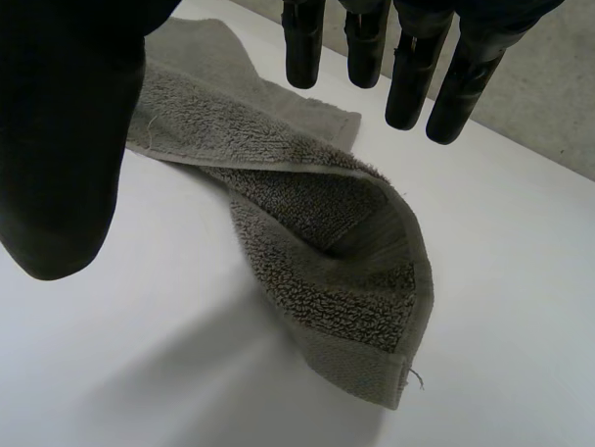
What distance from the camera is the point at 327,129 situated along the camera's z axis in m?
0.393

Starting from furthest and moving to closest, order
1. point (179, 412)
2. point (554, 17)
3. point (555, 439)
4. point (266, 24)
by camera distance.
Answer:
point (266, 24), point (554, 17), point (555, 439), point (179, 412)

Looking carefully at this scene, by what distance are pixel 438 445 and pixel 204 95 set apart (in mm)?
233

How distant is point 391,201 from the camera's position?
0.626 feet

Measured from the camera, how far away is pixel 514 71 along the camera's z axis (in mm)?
601

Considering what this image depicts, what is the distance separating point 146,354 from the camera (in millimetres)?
165

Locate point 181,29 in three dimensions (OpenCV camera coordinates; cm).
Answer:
(-14.2, -23.7, 46.8)

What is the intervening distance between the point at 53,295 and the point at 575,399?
28.4 centimetres

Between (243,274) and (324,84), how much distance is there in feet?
1.332

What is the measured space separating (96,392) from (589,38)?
0.702 m

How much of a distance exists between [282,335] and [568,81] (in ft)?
2.015

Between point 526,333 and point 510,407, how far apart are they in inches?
2.56

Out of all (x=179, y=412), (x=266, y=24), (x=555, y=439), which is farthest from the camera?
(x=266, y=24)

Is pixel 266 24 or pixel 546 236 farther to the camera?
pixel 266 24

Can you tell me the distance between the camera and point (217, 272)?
0.686 ft

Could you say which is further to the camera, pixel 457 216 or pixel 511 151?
pixel 511 151

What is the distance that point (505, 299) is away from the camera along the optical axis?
0.274 m

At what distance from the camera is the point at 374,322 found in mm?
160

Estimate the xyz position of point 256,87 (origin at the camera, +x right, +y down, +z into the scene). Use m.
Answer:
(-0.042, -0.141, 0.401)

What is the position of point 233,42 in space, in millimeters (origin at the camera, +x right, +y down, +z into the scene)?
(-76, -215, 455)

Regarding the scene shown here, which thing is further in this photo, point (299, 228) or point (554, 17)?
point (554, 17)

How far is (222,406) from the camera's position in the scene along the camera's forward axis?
159 millimetres

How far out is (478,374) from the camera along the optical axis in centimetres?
21.4
